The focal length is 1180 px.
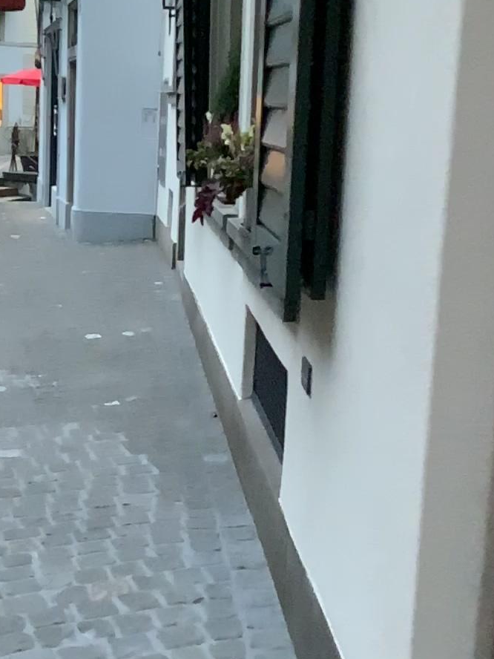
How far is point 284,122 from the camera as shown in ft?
8.04

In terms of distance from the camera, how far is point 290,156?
7.90 ft

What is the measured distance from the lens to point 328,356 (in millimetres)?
2471

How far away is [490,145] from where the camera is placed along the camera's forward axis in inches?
62.9

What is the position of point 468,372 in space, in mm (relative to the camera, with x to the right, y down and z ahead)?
(318, 63, 1683)

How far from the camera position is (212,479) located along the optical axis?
400 centimetres

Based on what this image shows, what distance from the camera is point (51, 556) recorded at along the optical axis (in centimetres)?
334

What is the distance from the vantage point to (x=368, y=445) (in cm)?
210

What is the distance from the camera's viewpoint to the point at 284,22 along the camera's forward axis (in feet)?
8.03

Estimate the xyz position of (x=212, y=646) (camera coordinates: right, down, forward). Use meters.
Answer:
(-0.08, 0.75, 2.83)

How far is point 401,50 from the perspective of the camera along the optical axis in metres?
1.99
